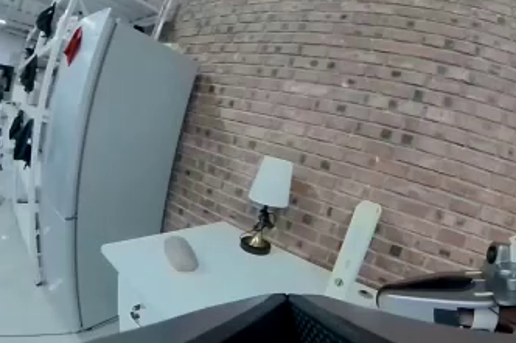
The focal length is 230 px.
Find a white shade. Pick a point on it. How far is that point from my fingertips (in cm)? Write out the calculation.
Where the fingertips would meet: pixel (308, 286), depth: about 11.0 cm
White shade: pixel (272, 182), depth: about 86.2 cm
Forward = object depth - fingertip depth = 86.2 - 11.0 = 75.2 cm
Right of the fingertips: about -8.2 cm
Down from the fingertips: about -3.8 cm
Straight-line distance = sqrt(forward^2 + right^2 + down^2) = sqrt(75.2^2 + (-8.2)^2 + (-3.8)^2) = 75.7 cm
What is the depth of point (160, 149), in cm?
110.8
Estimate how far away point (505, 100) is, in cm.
67.7
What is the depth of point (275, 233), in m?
1.035
